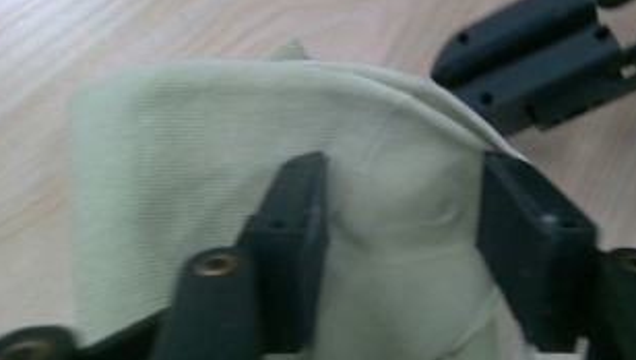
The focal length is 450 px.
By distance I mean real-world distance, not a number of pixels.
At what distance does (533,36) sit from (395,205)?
0.050 m

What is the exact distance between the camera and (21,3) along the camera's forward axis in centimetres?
14.2

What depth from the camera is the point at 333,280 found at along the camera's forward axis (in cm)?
9.8

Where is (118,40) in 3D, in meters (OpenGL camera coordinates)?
(-0.059, 0.042, -0.138)

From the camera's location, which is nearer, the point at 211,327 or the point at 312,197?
the point at 211,327

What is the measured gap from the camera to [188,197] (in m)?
0.093

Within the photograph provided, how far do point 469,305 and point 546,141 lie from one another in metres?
0.064

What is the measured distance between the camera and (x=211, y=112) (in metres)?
0.091

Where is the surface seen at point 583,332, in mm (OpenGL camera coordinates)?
(42, -24, -68)

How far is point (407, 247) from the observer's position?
10.0 cm

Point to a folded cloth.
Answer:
(234, 183)

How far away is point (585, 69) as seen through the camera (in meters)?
0.089

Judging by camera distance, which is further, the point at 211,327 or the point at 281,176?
the point at 281,176

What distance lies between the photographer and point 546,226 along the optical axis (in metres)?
0.066

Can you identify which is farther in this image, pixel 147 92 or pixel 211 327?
pixel 147 92

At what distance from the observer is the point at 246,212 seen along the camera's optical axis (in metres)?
0.095

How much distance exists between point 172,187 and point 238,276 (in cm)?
3.4
